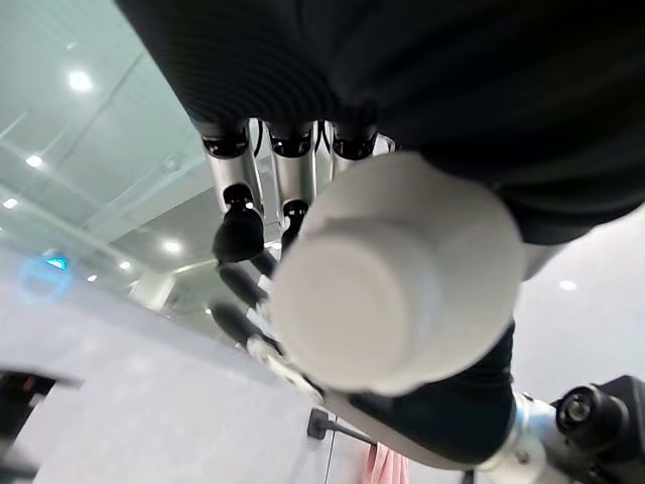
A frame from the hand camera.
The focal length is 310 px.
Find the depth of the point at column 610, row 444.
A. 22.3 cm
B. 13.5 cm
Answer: B
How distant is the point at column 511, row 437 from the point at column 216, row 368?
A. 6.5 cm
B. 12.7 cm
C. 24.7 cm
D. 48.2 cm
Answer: D
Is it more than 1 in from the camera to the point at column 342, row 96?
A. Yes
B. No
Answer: A
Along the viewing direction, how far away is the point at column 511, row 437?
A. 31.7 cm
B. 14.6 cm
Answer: B
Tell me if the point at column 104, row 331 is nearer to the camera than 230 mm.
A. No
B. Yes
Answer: A
